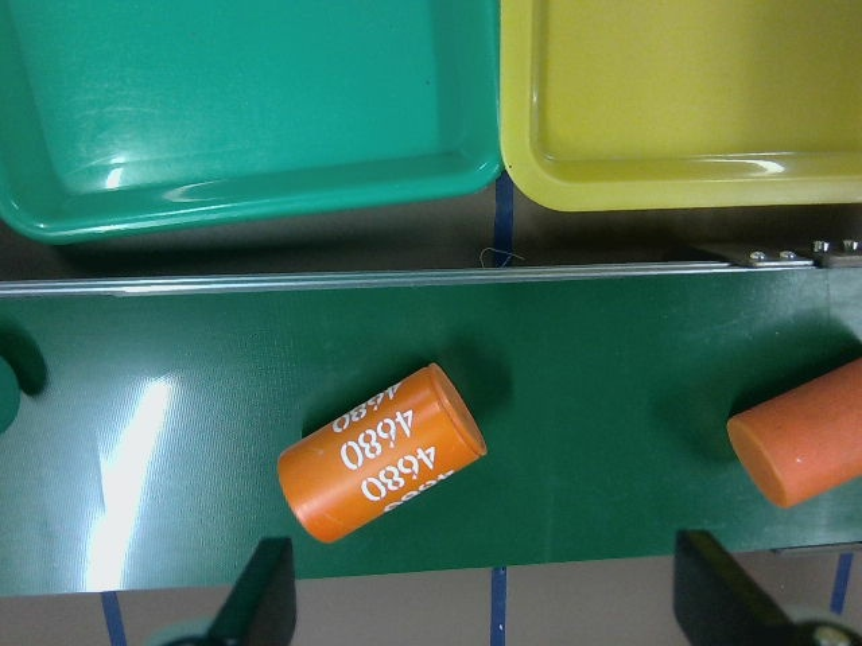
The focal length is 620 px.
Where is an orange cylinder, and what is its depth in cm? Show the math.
Location: (411, 436)
Edges: (351, 411), (405, 501)
Size in the image = sqrt((405 - 351)^2 + (501 - 411)^2) = 105 px
Real size: about 4.4 cm
Depth = focal length * real size / size in the image = 620 * 4.4 / 105 = 26.0 cm
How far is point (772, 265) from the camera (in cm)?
28.7
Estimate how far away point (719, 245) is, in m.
0.336
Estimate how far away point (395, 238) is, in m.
0.337
